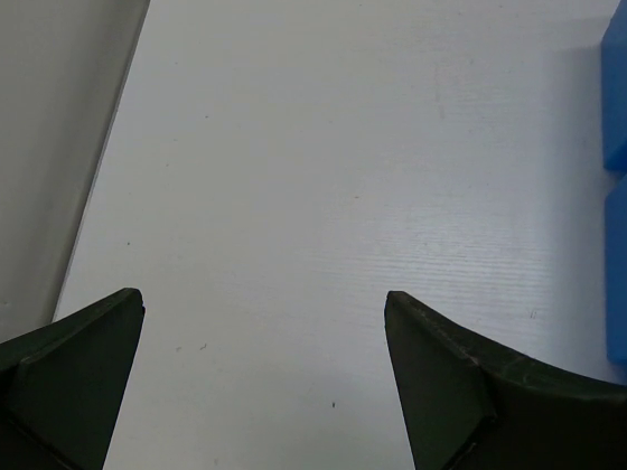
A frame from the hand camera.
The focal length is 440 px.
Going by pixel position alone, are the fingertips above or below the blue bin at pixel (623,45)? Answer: below
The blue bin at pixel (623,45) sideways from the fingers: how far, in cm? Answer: 26.2 centimeters right
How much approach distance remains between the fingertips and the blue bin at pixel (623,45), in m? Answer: 0.245 meters
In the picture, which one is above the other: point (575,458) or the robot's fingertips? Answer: the robot's fingertips
